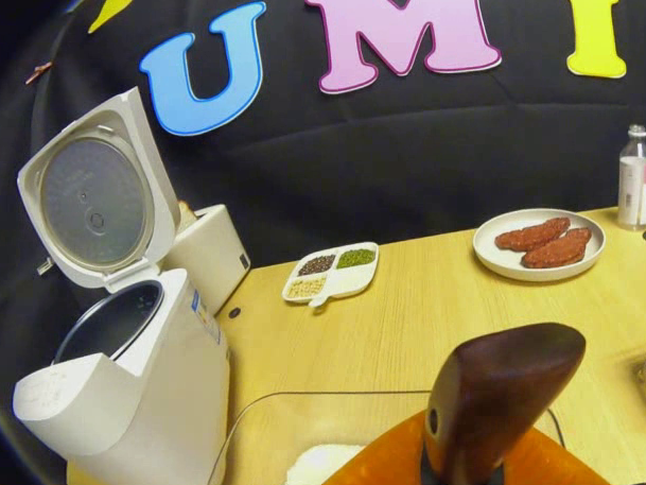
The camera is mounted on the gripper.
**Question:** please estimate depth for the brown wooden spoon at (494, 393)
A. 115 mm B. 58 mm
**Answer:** B

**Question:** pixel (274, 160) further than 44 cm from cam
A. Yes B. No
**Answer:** A

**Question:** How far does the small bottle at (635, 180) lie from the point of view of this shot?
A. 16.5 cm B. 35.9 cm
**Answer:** B

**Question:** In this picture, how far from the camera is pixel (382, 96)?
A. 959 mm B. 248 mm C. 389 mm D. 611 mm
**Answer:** D

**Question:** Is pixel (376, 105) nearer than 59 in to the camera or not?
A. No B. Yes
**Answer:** B

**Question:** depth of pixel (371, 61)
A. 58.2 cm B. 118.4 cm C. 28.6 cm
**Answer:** A

